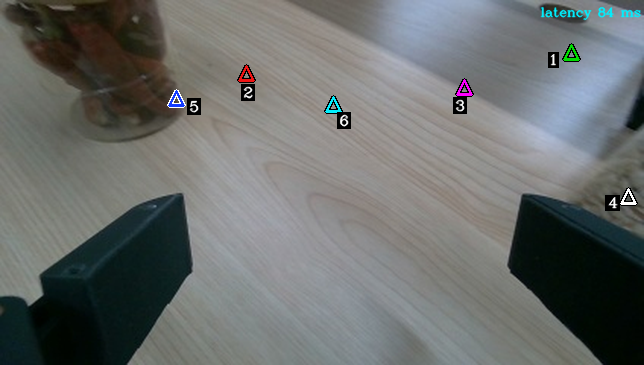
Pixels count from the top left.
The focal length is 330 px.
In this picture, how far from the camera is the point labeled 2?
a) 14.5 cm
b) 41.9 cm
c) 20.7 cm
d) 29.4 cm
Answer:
c
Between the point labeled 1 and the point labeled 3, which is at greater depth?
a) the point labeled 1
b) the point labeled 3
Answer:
a
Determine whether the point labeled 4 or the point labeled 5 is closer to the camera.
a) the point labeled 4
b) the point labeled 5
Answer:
a
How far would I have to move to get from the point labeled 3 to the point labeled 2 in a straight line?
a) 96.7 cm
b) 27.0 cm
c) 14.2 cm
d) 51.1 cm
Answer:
c
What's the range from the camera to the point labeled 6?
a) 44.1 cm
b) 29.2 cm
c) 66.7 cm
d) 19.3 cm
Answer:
d
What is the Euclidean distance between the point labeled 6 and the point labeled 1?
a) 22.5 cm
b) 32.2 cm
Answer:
a
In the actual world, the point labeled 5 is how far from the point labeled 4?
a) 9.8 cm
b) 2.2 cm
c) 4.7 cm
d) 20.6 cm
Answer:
d
